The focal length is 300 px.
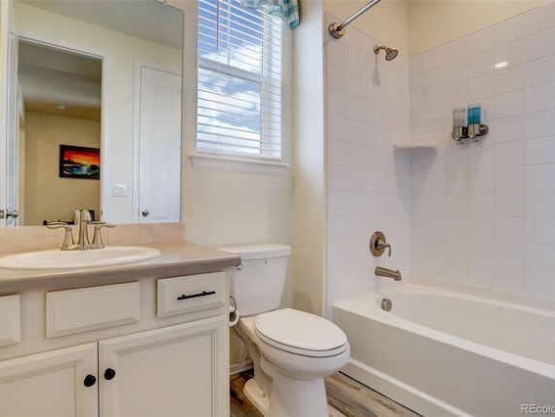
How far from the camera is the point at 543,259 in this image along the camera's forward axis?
1723mm

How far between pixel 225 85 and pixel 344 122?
0.77 m

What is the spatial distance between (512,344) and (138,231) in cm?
209

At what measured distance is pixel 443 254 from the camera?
7.12 feet

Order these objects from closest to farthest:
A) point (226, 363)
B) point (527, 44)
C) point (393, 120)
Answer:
point (226, 363) < point (527, 44) < point (393, 120)

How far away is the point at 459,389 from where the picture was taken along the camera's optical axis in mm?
1345

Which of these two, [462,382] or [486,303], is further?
[486,303]

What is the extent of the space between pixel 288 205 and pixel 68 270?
1.41 metres

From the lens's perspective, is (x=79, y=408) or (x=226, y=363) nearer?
(x=79, y=408)

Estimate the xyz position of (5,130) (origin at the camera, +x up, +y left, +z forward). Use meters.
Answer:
(0.30, 1.07, 1.16)

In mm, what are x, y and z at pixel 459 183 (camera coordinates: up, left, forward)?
(170, -1240, 2084)

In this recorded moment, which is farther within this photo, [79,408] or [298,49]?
[298,49]

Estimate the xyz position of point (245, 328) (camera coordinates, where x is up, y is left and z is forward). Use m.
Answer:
(-0.60, 0.16, 1.51)

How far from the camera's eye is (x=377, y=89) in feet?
7.04

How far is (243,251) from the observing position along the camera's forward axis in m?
1.58

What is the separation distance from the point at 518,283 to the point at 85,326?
7.20 ft

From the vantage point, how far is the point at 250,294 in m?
1.58

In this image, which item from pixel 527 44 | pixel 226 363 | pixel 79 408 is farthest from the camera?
pixel 527 44

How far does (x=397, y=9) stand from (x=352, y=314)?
7.33ft

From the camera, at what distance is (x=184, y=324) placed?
3.32 feet

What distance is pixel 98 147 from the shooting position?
1341mm

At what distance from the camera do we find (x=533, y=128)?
5.77 ft

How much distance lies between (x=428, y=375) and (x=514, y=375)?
1.15 feet
